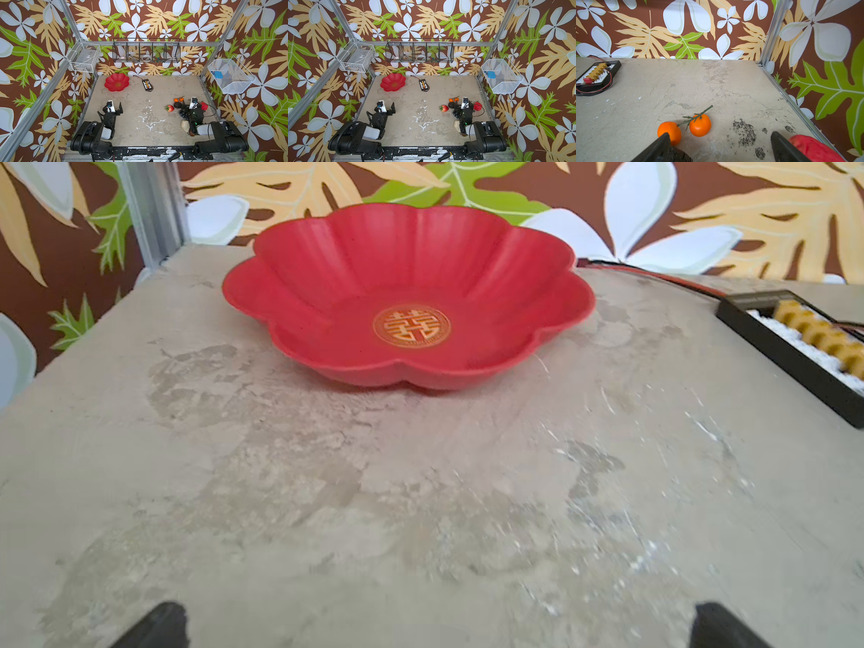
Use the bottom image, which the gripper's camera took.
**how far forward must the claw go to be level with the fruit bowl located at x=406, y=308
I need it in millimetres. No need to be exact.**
329

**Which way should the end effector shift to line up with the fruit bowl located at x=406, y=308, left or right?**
left

